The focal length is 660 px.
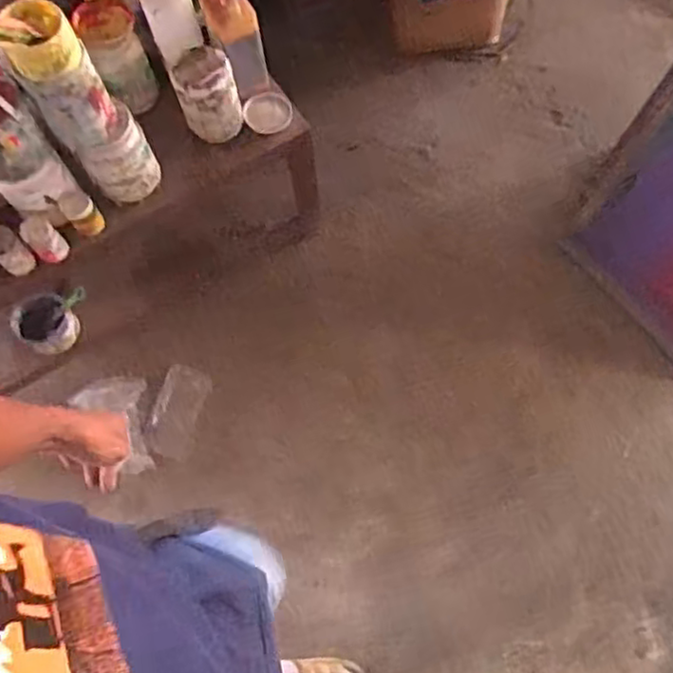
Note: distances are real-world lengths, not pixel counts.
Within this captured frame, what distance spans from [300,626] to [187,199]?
88.9 cm

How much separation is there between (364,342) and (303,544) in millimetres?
461

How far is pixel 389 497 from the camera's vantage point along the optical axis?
139.0 centimetres

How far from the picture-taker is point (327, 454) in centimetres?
143.7

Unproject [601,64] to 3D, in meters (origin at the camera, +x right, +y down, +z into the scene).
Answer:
(0.751, -0.765, 1.817)

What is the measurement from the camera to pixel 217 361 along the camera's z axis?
1.488 meters

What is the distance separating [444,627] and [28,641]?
3.836 ft

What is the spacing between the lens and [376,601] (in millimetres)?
1320

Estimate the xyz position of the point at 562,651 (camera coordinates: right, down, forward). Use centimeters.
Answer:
(45.5, 63.2, 126.6)

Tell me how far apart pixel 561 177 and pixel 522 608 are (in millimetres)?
1060

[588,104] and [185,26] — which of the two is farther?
[588,104]

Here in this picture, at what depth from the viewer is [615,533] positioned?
1346 mm

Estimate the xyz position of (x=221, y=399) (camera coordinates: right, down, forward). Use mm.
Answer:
(-244, 140, 1474)

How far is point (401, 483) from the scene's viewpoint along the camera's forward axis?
4.596 ft

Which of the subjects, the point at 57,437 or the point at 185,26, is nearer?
the point at 57,437

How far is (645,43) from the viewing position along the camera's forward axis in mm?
1796

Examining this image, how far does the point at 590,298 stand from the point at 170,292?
3.181 ft

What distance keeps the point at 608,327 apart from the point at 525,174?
1.572 ft

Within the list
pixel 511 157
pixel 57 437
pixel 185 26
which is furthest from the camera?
pixel 511 157

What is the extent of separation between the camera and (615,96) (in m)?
1.794

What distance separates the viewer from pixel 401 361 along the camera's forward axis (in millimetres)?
1511

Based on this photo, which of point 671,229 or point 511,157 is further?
point 511,157

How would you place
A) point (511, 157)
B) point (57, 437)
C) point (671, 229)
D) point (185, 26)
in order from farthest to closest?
point (511, 157)
point (671, 229)
point (185, 26)
point (57, 437)
